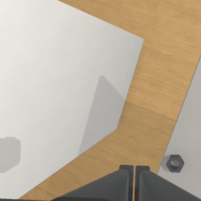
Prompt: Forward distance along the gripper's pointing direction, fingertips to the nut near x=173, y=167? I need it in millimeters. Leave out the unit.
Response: 253

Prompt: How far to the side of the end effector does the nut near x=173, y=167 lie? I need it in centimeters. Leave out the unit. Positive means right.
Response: +6.0

